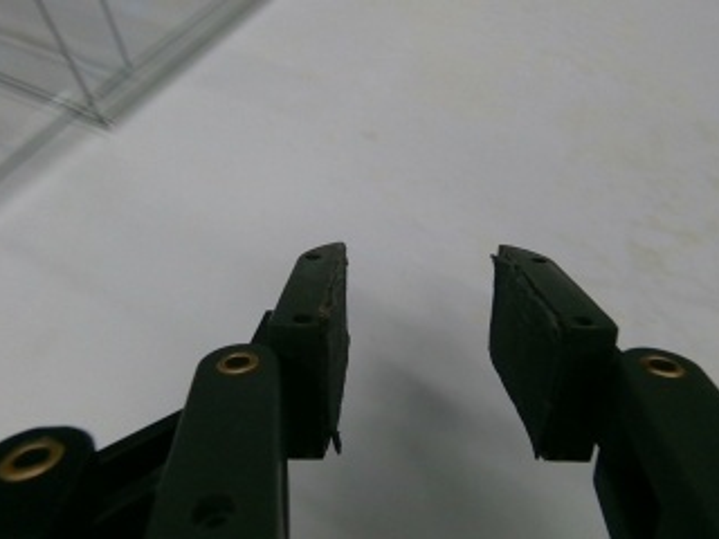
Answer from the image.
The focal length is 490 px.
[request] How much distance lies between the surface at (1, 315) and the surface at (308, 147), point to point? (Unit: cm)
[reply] 11.1
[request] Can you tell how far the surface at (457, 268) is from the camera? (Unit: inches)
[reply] 6.1
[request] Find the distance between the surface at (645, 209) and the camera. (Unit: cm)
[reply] 16.8
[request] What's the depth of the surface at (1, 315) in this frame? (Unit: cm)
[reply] 14.4
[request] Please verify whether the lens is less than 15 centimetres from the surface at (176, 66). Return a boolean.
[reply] False
